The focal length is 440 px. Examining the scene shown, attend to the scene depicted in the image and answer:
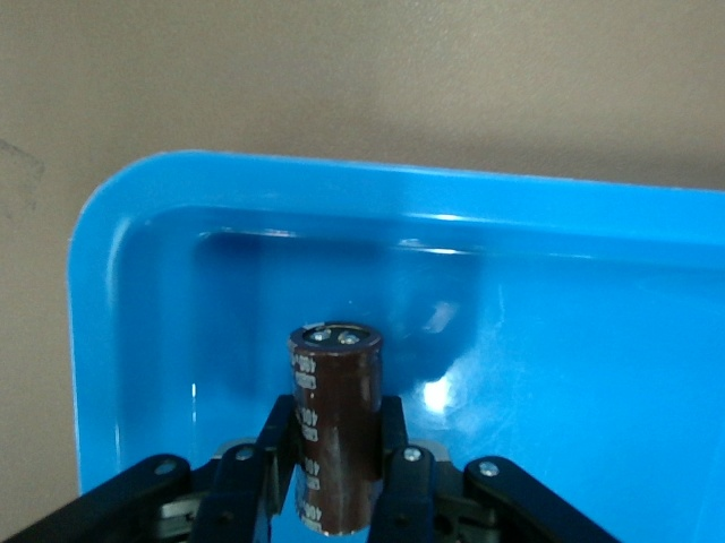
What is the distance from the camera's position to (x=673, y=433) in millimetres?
163

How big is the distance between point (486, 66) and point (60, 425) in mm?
196

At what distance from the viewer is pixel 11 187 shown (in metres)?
0.145

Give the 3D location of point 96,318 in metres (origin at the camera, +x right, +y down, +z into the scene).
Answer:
(-0.075, 0.012, 0.122)

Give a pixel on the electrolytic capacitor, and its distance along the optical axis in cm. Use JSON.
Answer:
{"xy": [334, 424], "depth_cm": 12.8}

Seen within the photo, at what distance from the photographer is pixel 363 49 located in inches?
5.42

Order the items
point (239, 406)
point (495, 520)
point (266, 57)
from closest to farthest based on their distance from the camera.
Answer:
point (495, 520)
point (266, 57)
point (239, 406)

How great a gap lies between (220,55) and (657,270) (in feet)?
0.530

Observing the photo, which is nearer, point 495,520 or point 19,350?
point 495,520

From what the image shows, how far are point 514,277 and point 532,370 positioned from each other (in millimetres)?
35

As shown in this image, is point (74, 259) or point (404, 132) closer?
point (74, 259)

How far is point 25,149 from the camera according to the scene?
14.3cm

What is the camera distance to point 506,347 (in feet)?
0.508

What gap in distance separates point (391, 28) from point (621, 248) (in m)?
0.098

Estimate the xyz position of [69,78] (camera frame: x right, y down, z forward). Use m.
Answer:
(-0.094, -0.063, 0.138)

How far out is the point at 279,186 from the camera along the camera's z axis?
0.374 feet

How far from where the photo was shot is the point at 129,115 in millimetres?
141

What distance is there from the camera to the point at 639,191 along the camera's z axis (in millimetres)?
115
